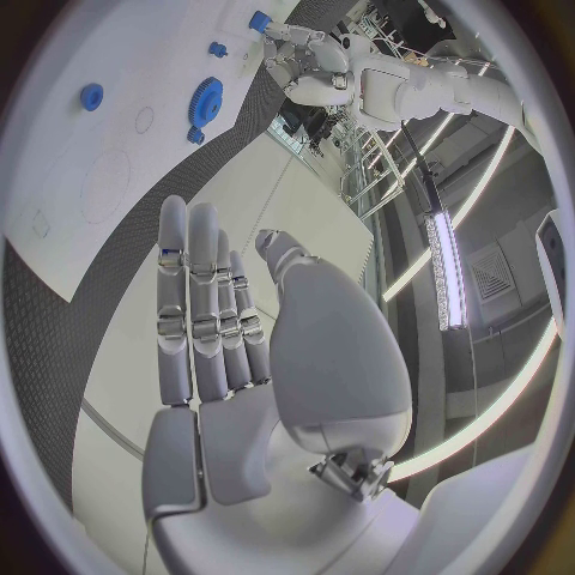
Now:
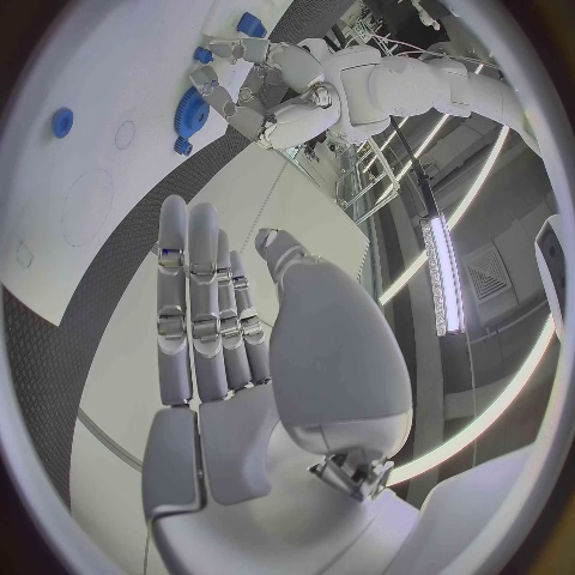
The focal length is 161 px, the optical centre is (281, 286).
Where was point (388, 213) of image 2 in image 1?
[393, 210]
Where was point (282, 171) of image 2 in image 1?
[287, 166]
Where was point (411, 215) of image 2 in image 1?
[416, 212]
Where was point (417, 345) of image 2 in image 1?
[420, 343]
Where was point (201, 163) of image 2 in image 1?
[211, 154]
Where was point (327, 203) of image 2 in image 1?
[332, 198]
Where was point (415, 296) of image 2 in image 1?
[418, 294]
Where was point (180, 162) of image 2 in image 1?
[192, 151]
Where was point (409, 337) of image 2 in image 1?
[411, 334]
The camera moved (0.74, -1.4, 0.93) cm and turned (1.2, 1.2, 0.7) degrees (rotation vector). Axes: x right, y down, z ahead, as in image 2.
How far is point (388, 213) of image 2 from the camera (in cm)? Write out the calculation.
Same point in image 1: (393, 210)
Lens distortion: too large to triangulate
Depth by eye ≈ 231.8 cm
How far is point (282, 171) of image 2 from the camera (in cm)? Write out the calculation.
Same point in image 1: (287, 166)
Lens distortion: too large to triangulate
Depth by eye ≈ 100.7 cm
